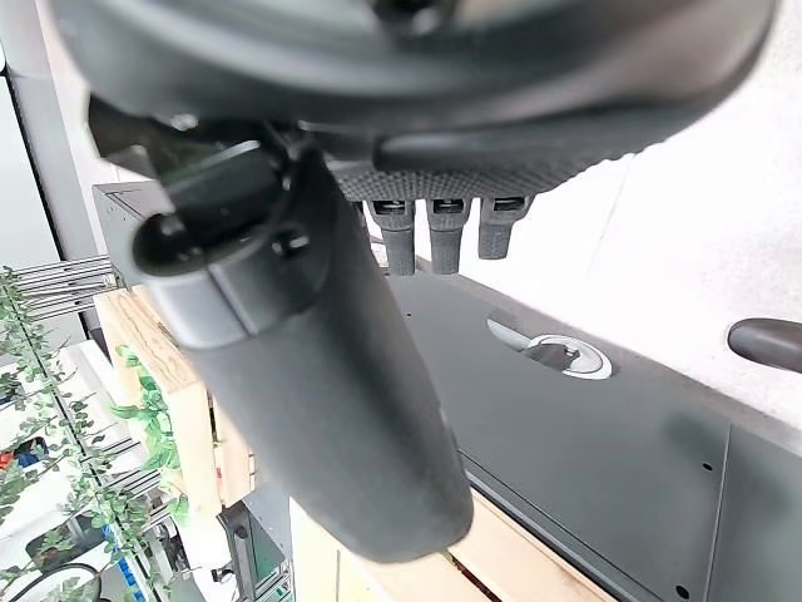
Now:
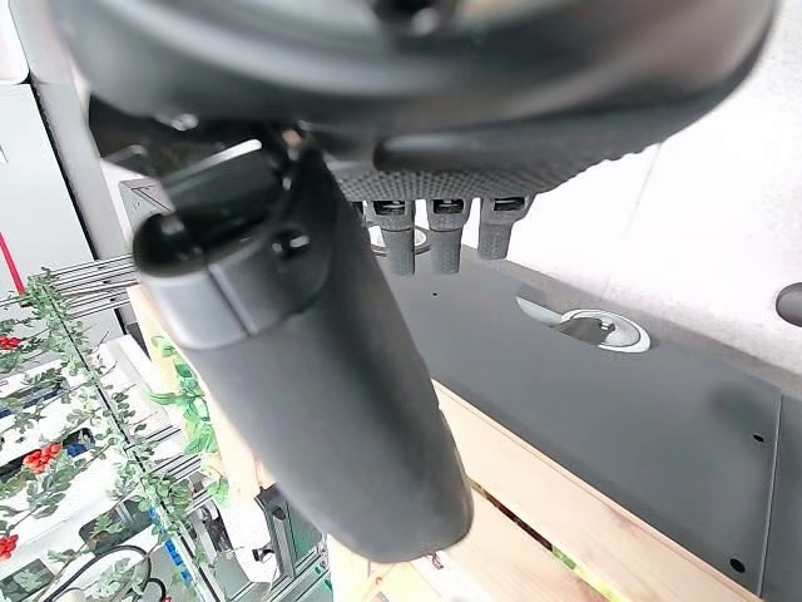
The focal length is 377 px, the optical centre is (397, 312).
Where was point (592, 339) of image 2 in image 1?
[557, 365]
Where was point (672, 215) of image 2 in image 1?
[633, 250]
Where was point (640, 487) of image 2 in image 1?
[597, 513]
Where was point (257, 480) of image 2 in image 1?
[219, 499]
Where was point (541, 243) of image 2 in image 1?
[513, 270]
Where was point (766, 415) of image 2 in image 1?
[716, 444]
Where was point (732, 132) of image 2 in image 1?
[689, 177]
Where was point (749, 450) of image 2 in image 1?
[699, 478]
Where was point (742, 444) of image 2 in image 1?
[693, 471]
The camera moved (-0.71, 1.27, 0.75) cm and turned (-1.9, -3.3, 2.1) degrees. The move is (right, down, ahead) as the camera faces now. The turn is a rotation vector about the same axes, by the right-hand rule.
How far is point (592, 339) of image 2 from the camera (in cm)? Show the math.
Match in image 1: (557, 365)
Lens distortion: small
With the camera's turn undone = (557, 365) rotated by (1.9, 3.3, -2.1) degrees = (584, 347)
Disparity in x = 584 - 592 = -8 px, too small to triangulate
Depth by eye ≈ 57.5 cm
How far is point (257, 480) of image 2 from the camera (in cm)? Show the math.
Match in image 1: (219, 499)
Lens distortion: small
With the camera's turn undone = (219, 499) rotated by (1.9, 3.3, -2.1) degrees = (254, 485)
Disparity in y = 485 - 480 = 5 px, too small to triangulate
Depth by eye ≈ 81.6 cm
